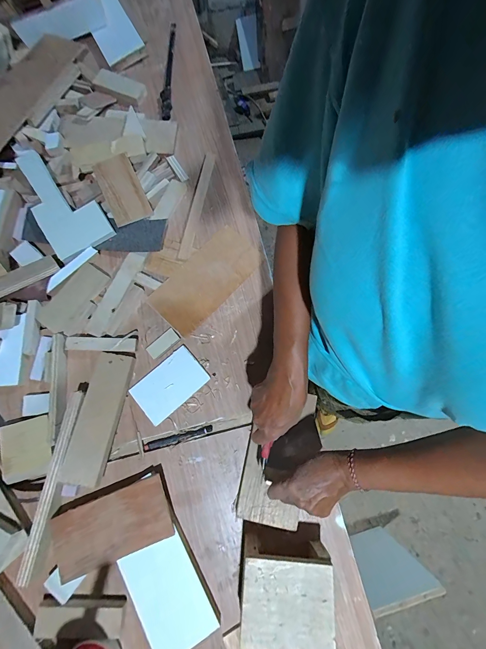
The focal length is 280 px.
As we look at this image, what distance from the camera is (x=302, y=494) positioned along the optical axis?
350mm

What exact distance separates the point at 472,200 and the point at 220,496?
1.606ft

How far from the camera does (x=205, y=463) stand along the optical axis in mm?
467

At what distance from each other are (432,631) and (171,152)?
1.807m

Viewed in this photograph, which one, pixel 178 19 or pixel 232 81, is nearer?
pixel 178 19

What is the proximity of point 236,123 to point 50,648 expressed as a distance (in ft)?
6.345

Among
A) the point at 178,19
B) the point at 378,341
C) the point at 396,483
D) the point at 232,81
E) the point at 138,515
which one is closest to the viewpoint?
the point at 378,341

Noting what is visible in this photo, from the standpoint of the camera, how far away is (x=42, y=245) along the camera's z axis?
0.571 m

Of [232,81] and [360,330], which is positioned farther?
[232,81]

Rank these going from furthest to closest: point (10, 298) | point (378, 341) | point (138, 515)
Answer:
point (10, 298), point (138, 515), point (378, 341)

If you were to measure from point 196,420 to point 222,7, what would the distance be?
1.857 m

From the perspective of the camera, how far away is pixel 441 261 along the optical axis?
0.176m

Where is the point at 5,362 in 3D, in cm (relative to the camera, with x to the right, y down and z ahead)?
(-42.3, 6.8, 49.7)

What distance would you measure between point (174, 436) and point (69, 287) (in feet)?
1.111

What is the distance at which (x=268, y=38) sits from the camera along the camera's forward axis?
1.425m

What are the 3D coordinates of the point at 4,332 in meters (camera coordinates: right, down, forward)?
(-0.434, 0.015, 0.507)

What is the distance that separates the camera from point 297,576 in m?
0.374

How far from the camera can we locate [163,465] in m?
0.465

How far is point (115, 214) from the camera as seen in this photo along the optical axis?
55.2 cm

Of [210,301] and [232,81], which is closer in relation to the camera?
[210,301]

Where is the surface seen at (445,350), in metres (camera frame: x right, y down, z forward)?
(0.150, 0.019, 0.207)

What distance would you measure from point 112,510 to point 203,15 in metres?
1.588

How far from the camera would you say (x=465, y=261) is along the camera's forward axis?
0.168 m
